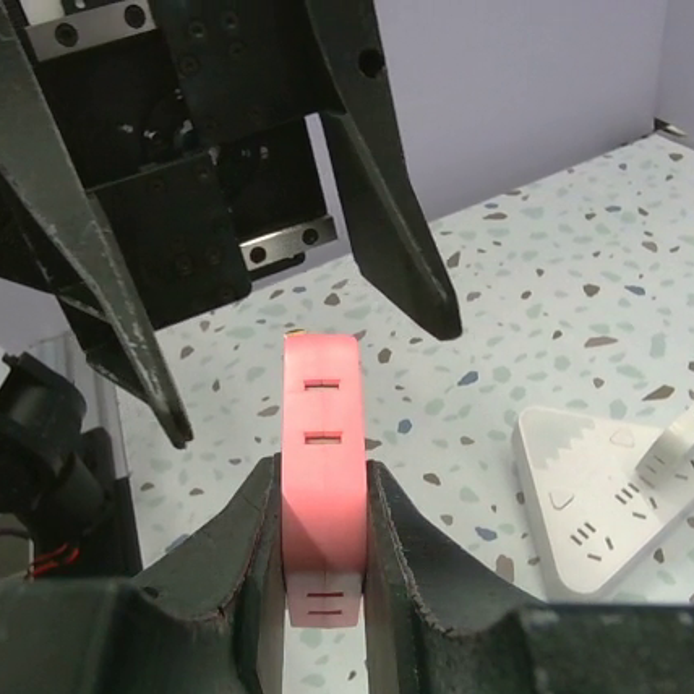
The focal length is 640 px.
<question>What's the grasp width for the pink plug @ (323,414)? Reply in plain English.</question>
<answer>About 1.6 centimetres, judging by the image.</answer>
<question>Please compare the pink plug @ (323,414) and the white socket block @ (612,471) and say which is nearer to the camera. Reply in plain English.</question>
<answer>The closer one is the pink plug.</answer>
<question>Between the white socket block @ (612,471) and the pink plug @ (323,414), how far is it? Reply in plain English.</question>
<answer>Best guess: 33.6 centimetres.</answer>
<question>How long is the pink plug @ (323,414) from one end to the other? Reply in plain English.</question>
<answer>My estimate is 6.2 centimetres.</answer>
